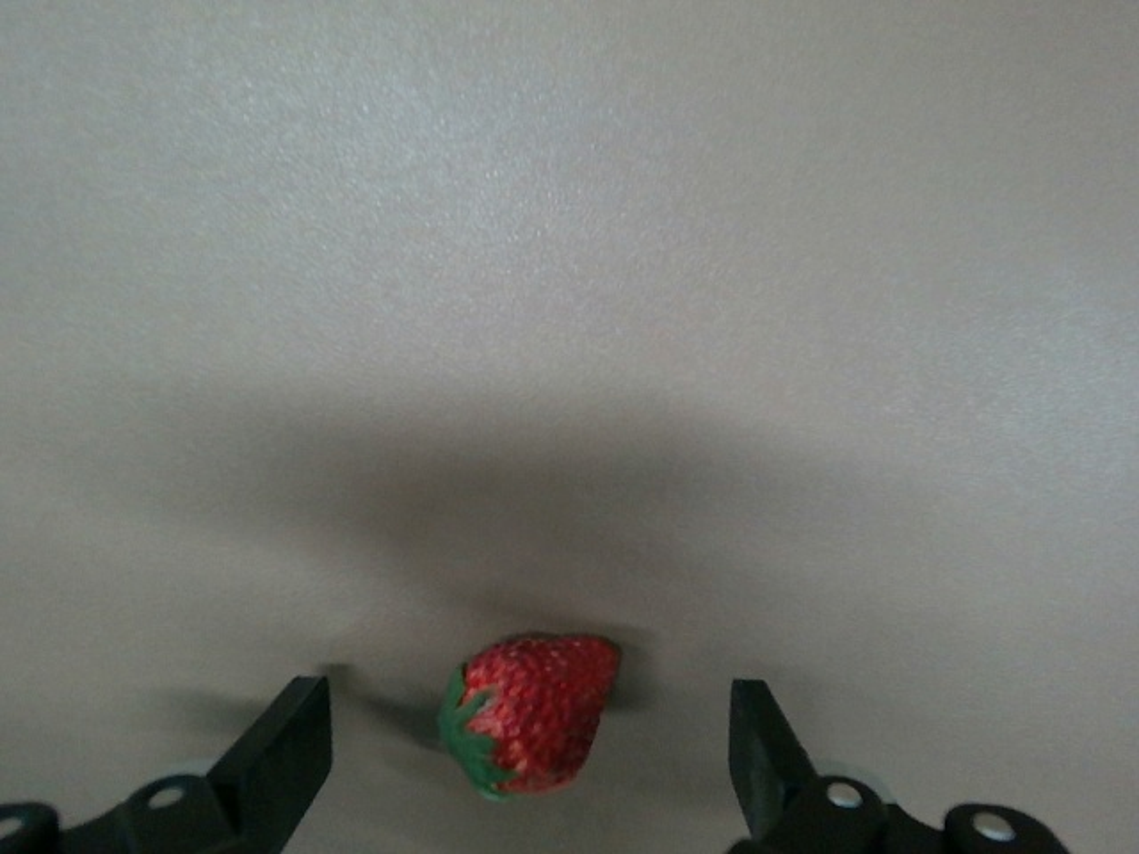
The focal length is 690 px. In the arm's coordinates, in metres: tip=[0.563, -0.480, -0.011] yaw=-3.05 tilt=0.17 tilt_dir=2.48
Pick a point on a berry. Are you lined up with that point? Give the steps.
Berry: at (529, 710)
Going straight down, the gripper lands at: (531, 695)
Error right in the picture: about -0.002 m
Error up in the picture: about 0.013 m (measured in the arm's xy plane; from this camera angle, the point appears below the landing spot)
Picture right, in the arm's axes = (cos(yaw), sin(yaw)) = (cos(-3.05), sin(-3.05)) = (-0.996, -0.091)
Picture up, in the arm's axes = (-sin(yaw), cos(yaw)) = (0.091, -0.996)
Move = error right * picture right + error up * picture up = -0.002 * (-0.996, -0.091) + 0.013 * (0.091, -0.996) = (0.003, -0.013) m
Goal = tip + move = (0.563, -0.480) + (0.003, -0.013) = (0.566, -0.493) m
Length of the move = sqrt(0.003^2 + (-0.013)^2) = 0.013 m
Lined up (within 0.02 m)? 0.013 < 0.02, so yes
